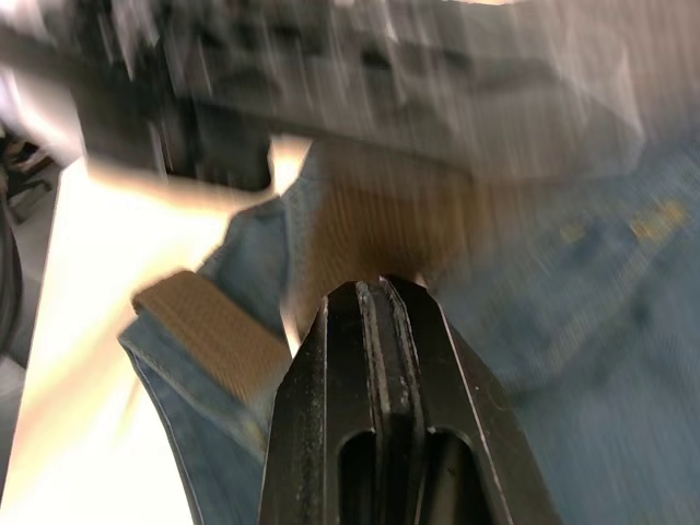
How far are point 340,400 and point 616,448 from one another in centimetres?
13.5

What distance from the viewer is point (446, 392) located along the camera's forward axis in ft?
0.197

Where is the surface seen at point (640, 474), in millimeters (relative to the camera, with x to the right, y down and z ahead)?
(95, 70, 139)

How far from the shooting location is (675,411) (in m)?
0.147

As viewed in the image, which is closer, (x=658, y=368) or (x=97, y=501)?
(x=658, y=368)

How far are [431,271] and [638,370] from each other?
0.115 meters

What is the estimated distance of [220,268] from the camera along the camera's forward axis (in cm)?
23.7

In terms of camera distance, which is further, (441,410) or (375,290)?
(375,290)

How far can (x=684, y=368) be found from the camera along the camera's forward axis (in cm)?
15.3

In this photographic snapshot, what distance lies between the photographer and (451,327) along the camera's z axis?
0.071 meters

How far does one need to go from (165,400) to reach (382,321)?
16.4 cm

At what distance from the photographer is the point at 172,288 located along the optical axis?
22.5 cm

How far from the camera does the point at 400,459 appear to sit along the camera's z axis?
5.9 cm

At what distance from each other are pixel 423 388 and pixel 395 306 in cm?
1.8

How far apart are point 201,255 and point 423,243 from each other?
0.749 feet

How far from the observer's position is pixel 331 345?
66mm

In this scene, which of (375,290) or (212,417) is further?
(212,417)

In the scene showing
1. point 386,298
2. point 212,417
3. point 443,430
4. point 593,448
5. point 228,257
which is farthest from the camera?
point 228,257

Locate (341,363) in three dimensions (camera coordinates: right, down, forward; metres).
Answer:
(-0.001, 0.015, 0.063)

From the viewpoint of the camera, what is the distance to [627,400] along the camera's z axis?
0.153 m

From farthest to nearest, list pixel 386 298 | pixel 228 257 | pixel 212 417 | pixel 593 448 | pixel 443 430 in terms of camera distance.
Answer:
pixel 228 257 > pixel 212 417 > pixel 593 448 > pixel 386 298 > pixel 443 430

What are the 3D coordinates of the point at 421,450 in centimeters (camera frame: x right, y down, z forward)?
(1.0, 2.6, 5.8)

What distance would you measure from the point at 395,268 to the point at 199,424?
5.52 inches
